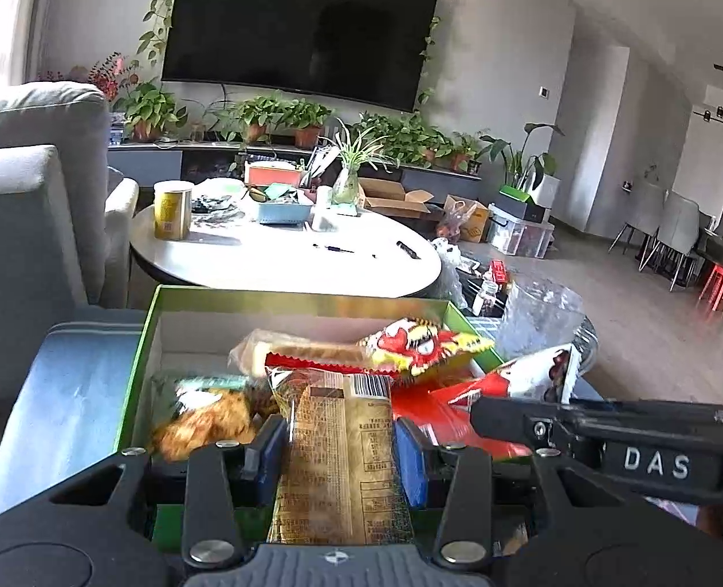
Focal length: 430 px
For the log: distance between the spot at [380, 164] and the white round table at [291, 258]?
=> Roughly 1.74 meters.
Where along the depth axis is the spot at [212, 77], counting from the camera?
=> Depth: 1.94 meters.
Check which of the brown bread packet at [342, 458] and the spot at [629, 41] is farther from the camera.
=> The spot at [629, 41] is further.
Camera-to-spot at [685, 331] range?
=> 2.39 meters from the camera.
